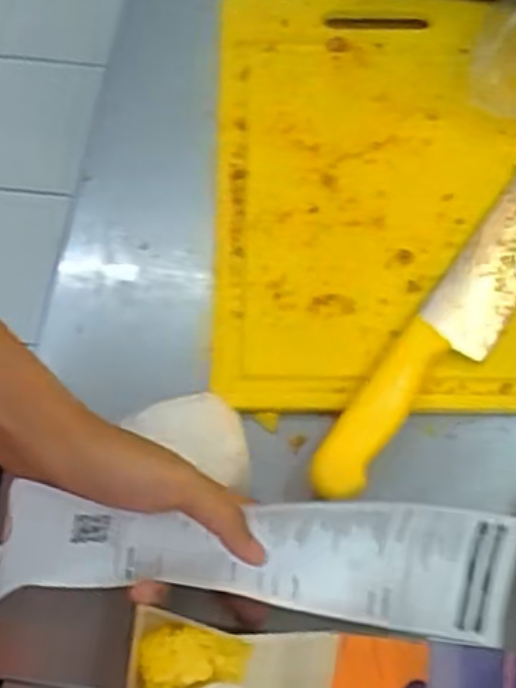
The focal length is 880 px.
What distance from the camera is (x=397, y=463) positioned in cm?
57.3

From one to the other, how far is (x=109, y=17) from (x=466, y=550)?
4.993ft

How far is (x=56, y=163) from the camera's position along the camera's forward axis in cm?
163.6

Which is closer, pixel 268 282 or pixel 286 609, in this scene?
pixel 286 609

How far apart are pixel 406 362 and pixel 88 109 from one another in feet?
3.965

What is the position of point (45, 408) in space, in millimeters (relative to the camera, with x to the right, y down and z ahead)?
(-105, 32, 432)

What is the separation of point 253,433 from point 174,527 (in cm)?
10.2

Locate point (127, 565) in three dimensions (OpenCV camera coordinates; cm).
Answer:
(-7.2, 12.2, 48.3)

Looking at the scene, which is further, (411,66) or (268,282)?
(411,66)

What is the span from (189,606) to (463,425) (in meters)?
0.216

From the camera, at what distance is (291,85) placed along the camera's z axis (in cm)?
66.0

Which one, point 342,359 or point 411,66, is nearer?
point 342,359

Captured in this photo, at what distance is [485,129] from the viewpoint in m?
0.643

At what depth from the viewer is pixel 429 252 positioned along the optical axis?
23.98 inches

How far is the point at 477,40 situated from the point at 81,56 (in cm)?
115.9

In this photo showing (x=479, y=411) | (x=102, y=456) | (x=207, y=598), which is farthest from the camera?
(x=479, y=411)

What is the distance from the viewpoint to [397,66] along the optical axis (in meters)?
0.667

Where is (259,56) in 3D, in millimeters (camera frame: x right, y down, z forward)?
(1, -220, 670)

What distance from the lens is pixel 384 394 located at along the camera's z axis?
1.829 ft

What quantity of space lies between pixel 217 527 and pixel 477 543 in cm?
16.4

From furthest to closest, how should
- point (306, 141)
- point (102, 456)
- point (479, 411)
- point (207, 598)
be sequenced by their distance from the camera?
point (306, 141)
point (479, 411)
point (207, 598)
point (102, 456)

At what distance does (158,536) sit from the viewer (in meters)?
0.488

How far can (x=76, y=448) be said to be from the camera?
1.426 ft
